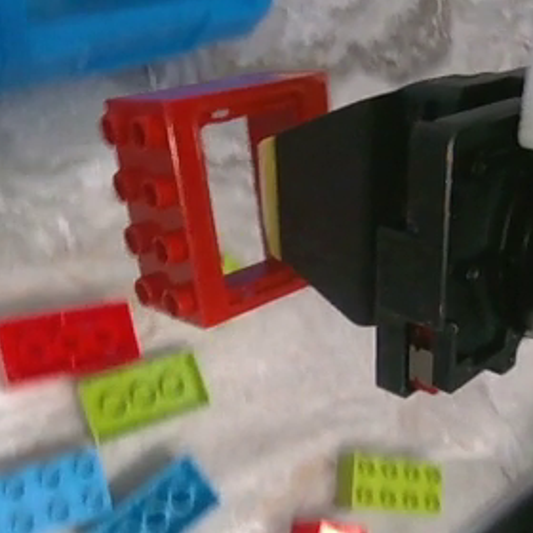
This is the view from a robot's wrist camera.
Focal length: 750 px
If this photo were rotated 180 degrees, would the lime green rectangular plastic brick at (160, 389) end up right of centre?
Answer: yes
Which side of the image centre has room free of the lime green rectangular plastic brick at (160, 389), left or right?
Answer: right
